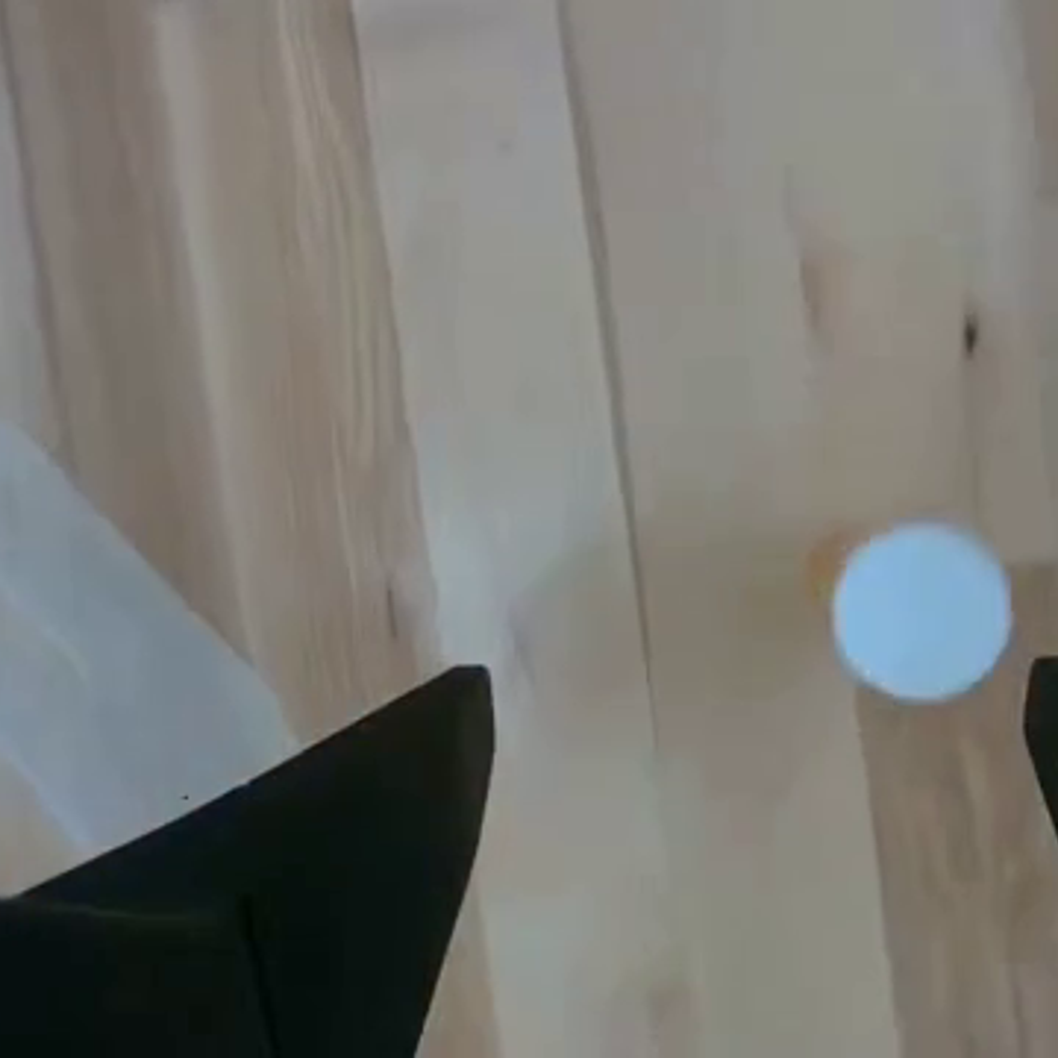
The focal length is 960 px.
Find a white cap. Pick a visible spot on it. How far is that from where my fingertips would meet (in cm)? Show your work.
Where the fingertips would meet: at (755, 704), depth ≈ 11.0 cm
White cap: at (924, 592), depth ≈ 13.9 cm
Forward = object depth − fingertip depth = 13.9 − 11.0 = 2.9 cm
Right of the fingertips ≈ 2.8 cm
Down from the fingertips ≈ -1.1 cm
Straight-line distance = √(forward² + right² + down²) = √(2.9² + 2.8² + (-1.1)²) = 4.2 cm
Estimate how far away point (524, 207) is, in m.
0.203
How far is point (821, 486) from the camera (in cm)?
20.1
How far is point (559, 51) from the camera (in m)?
0.202
